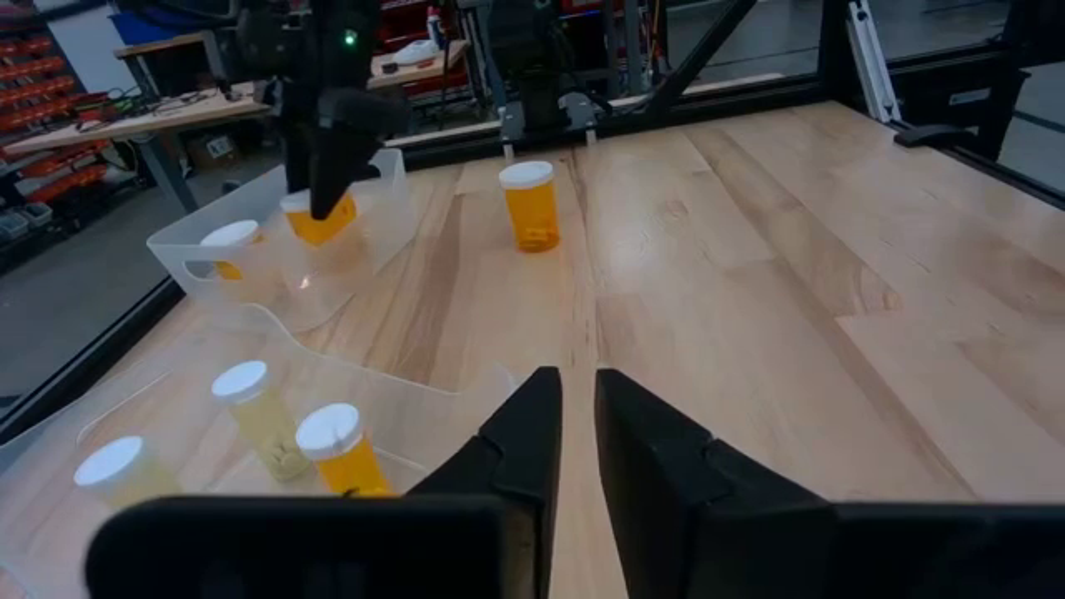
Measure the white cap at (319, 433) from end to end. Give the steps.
True size: about 2.6 cm
Opposite edges: (297, 438), (361, 424)
Size in pixels = sqrt((361 - 297)^2 + (438 - 424)^2) = 66 px
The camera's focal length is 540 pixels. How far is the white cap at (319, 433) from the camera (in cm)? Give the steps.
Depth = focal length * true size / size in pixels = 540 * 2.6 / 66 = 21.3 cm
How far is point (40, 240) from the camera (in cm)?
353.7
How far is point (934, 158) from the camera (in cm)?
48.9
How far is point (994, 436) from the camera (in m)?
0.24
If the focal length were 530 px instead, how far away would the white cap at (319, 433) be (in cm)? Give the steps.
Depth = focal length * true size / size in pixels = 530 * 2.6 / 66 = 20.9 cm
